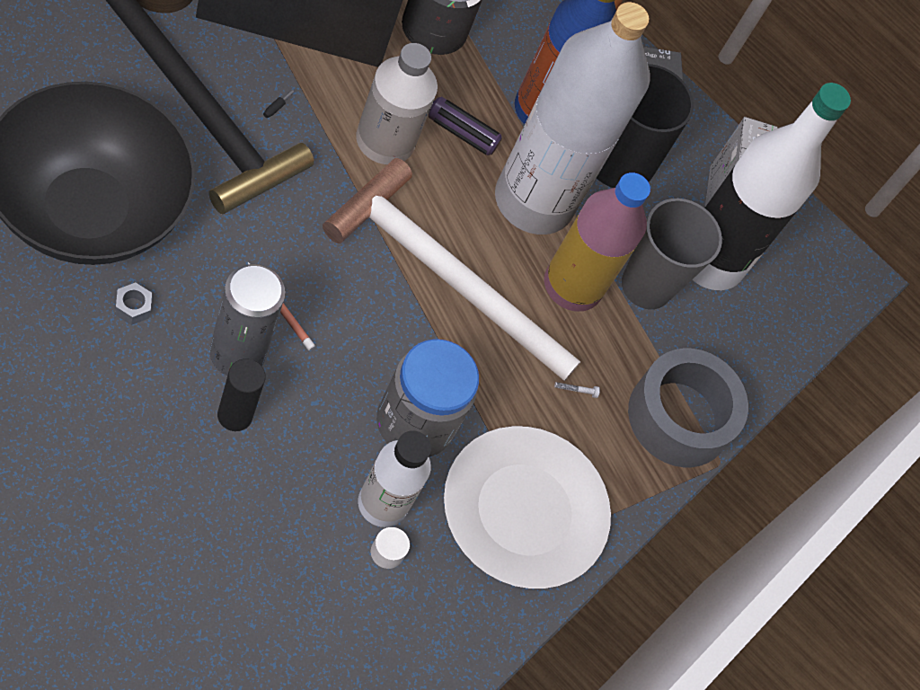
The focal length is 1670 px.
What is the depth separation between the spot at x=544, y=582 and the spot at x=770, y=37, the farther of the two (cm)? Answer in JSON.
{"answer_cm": 151}
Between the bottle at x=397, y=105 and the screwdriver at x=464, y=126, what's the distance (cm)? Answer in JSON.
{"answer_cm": 12}
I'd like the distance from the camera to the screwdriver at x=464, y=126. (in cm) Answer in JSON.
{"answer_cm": 173}
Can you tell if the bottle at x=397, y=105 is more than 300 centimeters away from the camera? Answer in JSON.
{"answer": false}
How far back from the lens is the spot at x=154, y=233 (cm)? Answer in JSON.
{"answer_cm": 159}
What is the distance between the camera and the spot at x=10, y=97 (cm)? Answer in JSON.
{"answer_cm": 165}
